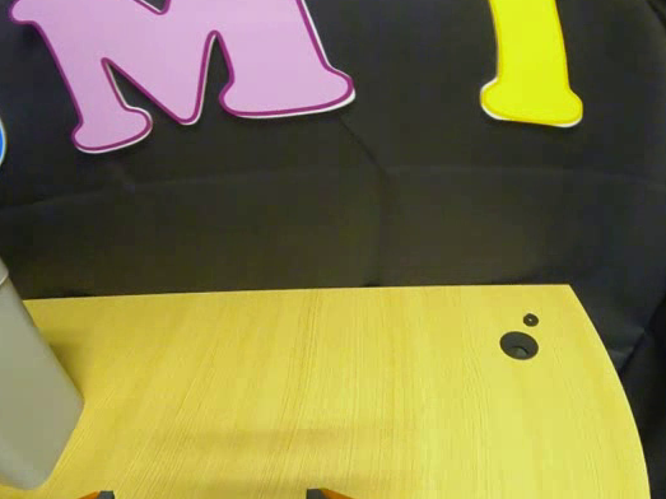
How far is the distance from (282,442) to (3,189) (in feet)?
1.97

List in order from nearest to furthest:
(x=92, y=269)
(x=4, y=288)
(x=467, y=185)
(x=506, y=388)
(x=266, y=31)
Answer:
(x=4, y=288) → (x=266, y=31) → (x=506, y=388) → (x=467, y=185) → (x=92, y=269)

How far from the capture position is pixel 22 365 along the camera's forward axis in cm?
35.6

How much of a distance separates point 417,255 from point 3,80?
66.7 cm

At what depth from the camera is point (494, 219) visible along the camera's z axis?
1.891ft

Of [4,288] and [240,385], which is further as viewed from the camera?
[240,385]

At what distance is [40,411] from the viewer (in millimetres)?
365

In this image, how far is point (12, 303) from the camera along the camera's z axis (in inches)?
14.21

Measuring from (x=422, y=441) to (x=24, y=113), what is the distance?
703mm

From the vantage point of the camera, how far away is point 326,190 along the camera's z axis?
54.6 cm

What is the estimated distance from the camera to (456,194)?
0.55 meters

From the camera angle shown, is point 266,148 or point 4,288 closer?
point 4,288

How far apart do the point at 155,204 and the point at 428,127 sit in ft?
1.29

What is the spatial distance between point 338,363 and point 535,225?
386 millimetres

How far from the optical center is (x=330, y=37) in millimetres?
430

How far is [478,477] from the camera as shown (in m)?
0.36

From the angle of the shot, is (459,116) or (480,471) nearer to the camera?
(480,471)

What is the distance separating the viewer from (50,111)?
17.18 inches

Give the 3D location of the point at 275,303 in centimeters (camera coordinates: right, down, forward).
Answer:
(-9.0, 9.7, 63.8)

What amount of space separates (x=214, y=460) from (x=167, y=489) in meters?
0.07

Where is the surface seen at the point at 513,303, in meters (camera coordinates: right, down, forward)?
(0.297, 0.079, 0.611)

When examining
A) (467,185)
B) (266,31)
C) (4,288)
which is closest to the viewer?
(4,288)

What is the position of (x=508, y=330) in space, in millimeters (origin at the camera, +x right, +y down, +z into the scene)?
(268, 116, 560)
